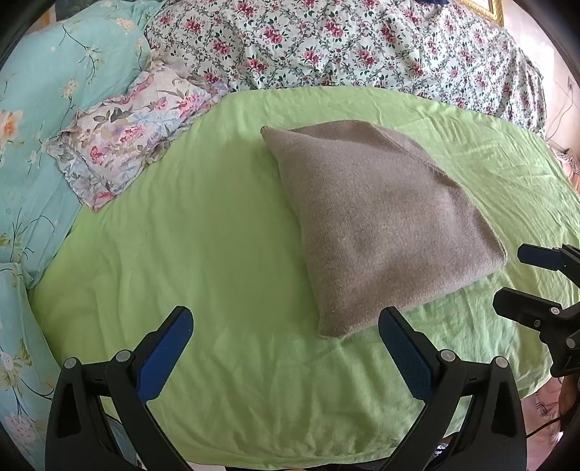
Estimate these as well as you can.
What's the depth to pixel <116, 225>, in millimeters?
301 mm.

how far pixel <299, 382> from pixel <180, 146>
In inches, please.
18.5 in.

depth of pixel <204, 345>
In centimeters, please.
19.2 cm.

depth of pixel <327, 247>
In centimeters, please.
18.6 cm.

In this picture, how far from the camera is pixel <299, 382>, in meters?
0.168 m.

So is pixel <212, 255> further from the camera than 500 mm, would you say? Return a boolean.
False

